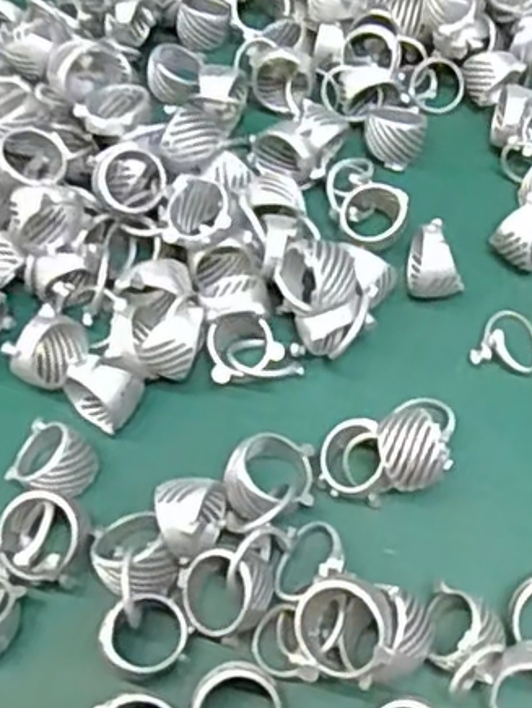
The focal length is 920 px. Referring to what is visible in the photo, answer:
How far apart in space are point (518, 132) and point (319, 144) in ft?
0.239

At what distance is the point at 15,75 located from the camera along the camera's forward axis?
1.144 ft

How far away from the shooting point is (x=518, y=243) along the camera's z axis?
0.301 metres

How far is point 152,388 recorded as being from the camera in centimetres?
30.6

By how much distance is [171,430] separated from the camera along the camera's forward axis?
30.6cm

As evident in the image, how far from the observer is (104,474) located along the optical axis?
0.988ft

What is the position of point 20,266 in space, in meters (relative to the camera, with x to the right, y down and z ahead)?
(-0.079, -0.029, 0.320)

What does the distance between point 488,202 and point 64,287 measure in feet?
0.495

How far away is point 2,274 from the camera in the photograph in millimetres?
318

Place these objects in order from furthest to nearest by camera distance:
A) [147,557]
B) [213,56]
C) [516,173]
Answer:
1. [213,56]
2. [516,173]
3. [147,557]

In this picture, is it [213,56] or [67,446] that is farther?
[213,56]

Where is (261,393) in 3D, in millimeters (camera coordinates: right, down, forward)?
(-1, 13, 306)

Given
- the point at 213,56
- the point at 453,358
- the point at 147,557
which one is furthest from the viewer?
the point at 213,56

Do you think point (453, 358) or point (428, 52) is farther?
point (428, 52)

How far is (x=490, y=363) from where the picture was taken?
295 millimetres

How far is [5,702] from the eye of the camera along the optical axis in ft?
0.875

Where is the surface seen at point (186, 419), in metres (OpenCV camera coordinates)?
(-0.024, 0.021, 0.307)

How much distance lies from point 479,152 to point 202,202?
10.8 centimetres

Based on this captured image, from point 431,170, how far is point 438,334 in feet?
0.236

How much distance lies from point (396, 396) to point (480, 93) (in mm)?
130

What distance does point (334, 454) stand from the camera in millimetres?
279

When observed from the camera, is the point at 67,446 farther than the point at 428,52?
No

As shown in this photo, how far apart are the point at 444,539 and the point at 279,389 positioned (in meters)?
0.074
